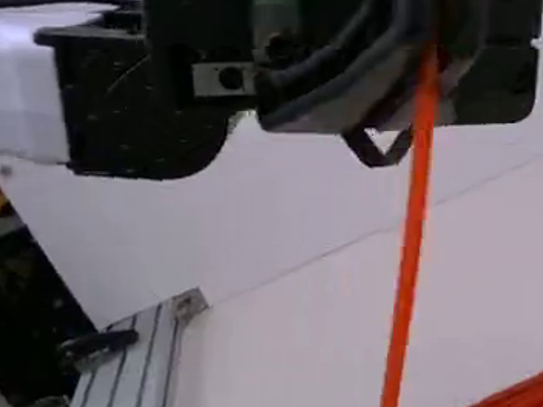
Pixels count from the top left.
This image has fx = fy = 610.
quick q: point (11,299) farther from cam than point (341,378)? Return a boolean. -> True
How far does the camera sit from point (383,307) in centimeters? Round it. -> Roughly 71 cm
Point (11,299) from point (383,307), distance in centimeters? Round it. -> Roughly 136 cm
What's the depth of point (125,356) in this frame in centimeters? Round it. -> Roughly 80 cm
